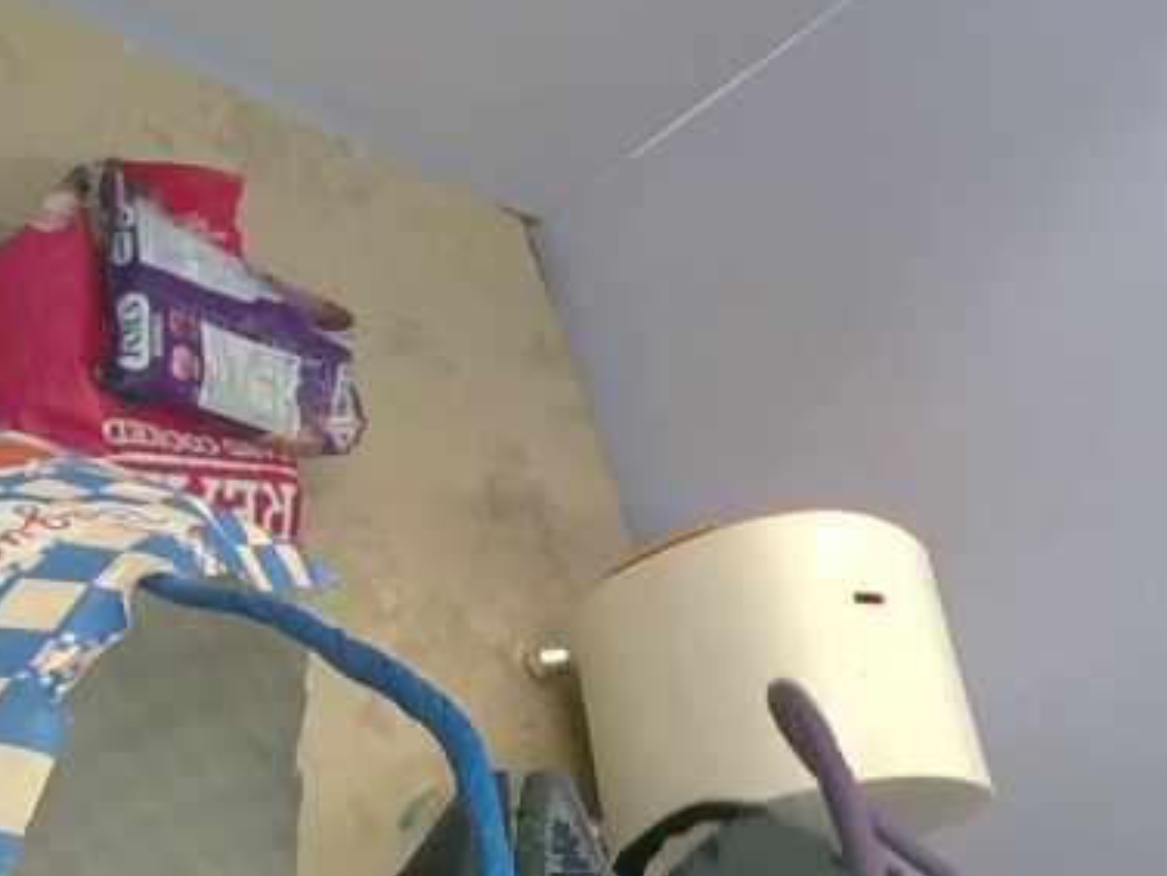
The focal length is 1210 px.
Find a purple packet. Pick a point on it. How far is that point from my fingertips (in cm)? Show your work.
Where the fingertips would meet: pixel (518, 792), depth: about 14.8 cm
Purple packet: pixel (208, 338), depth: about 60.8 cm
Ahead = object depth - fingertip depth = 60.8 - 14.8 = 46.0 cm
Right of the fingertips: about -18.2 cm
Down from the fingertips: about -15.2 cm
Distance = sqrt(ahead^2 + right^2 + down^2) = sqrt(46.0^2 + (-18.2)^2 + (-15.2)^2) = 51.8 cm
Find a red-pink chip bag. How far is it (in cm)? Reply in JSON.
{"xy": [35, 283], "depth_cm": 55.6}
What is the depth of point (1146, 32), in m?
0.84
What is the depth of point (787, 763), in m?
0.66
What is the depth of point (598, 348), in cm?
109.7
